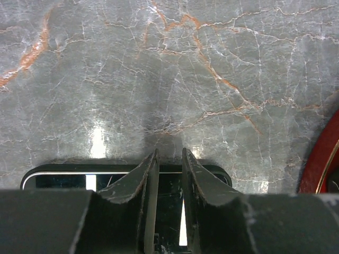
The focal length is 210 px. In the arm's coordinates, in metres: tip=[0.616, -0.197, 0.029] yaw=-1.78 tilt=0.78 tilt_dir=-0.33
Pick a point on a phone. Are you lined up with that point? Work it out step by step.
Phone: pixel (58, 181)
Going straight down, the gripper lands at: (168, 150)
Offset right in the picture ≈ -0.078 m
Offset up in the picture ≈ -0.018 m
Picture right, in the arm's axes = (cos(yaw), sin(yaw)) = (cos(-1.78), sin(-1.78)) = (-0.208, -0.978)
Picture up, in the arm's axes = (-sin(yaw), cos(yaw)) = (0.978, -0.208)
Move = offset right · picture right + offset up · picture up = -0.078 · (-0.208, -0.978) + (-0.018) · (0.978, -0.208) = (-0.001, 0.080) m
New position = tip + move = (0.616, -0.197) + (-0.001, 0.080) = (0.615, -0.117) m
Length of the move = √((-0.001)² + 0.080²) = 0.080 m
Lined up (within 0.02 m)? 0.080 ≥ 0.02, so no
